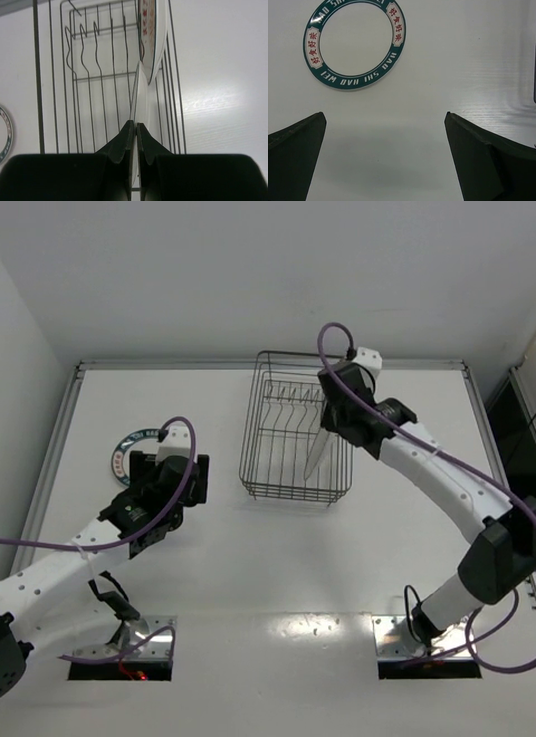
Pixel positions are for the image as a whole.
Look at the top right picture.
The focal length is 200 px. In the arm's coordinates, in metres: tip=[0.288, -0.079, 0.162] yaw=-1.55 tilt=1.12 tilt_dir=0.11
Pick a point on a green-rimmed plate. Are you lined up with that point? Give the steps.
Green-rimmed plate: pixel (354, 38)
Spot straight below the gripper: (408, 129)
Gap right in the image ≈ -0.087 m
Gap up in the image ≈ 0.156 m
Image right, in the arm's axes = (cos(yaw), sin(yaw)) = (cos(-1.55), sin(-1.55)) = (0.021, -1.000)
Image up, in the arm's axes = (-sin(yaw), cos(yaw)) = (1.000, 0.021)
Move = gap right × image right + gap up × image up = -0.087 × (0.021, -1.000) + 0.156 × (1.000, 0.021) = (0.154, 0.090) m
Goal = tip + move = (0.288, -0.079) + (0.154, 0.090) = (0.442, 0.011) m
Distance to move = √(0.154² + 0.090²) = 0.178 m
Lined up (within 0.02 m)? 0.178 ≥ 0.02, so no
